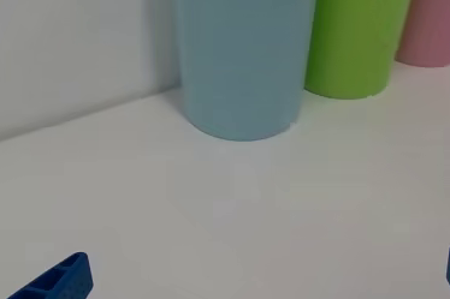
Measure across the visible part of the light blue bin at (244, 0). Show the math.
True size ≈ 14.4 cm
Edges: (176, 23), (311, 23)
Size in the image = 311 - 176 = 135 px
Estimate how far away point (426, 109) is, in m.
0.629
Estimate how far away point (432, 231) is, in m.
0.454
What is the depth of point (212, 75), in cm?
50.7
